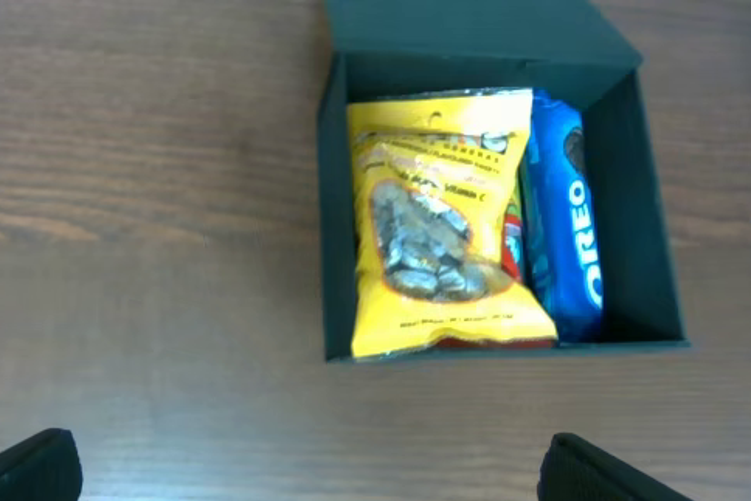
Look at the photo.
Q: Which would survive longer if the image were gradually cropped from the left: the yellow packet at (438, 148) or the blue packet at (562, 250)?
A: The blue packet
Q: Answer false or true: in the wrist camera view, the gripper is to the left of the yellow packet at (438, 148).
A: True
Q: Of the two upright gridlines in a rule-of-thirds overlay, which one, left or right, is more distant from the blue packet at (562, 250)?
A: Left
